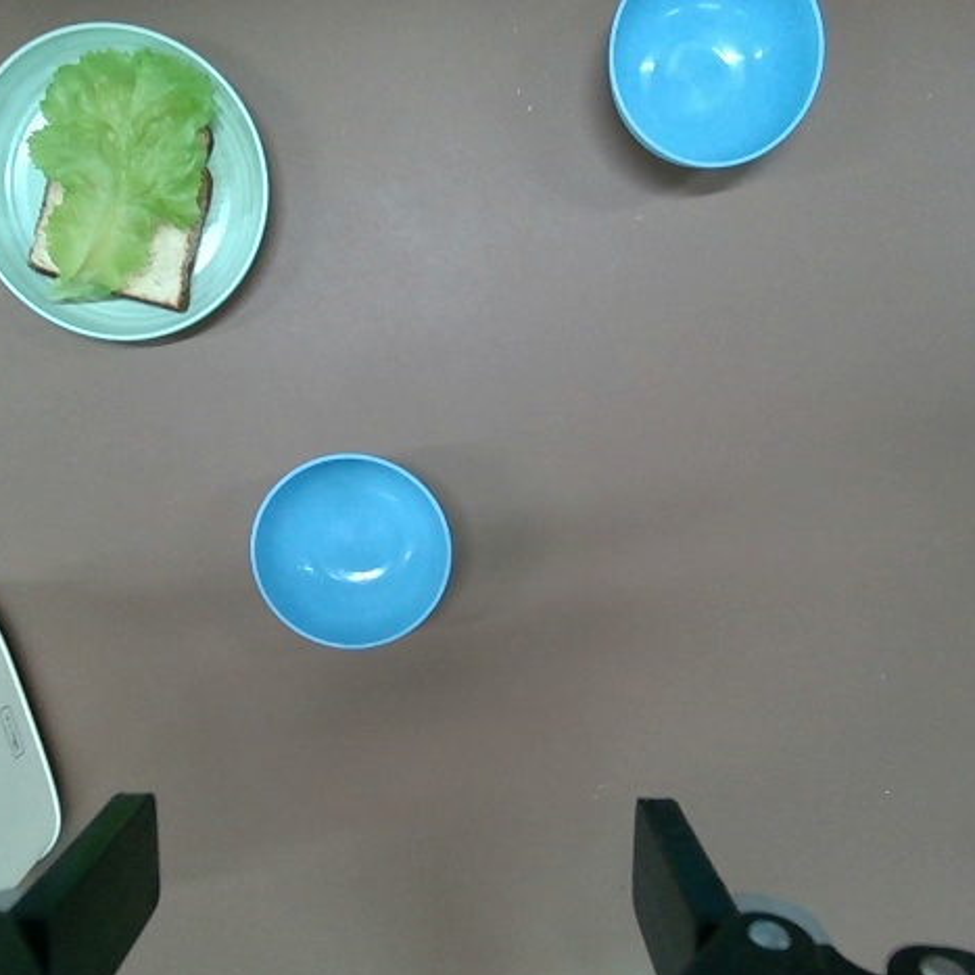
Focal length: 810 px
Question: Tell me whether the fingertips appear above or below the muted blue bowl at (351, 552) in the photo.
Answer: below

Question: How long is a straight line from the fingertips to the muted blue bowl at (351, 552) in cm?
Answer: about 43.3 centimetres

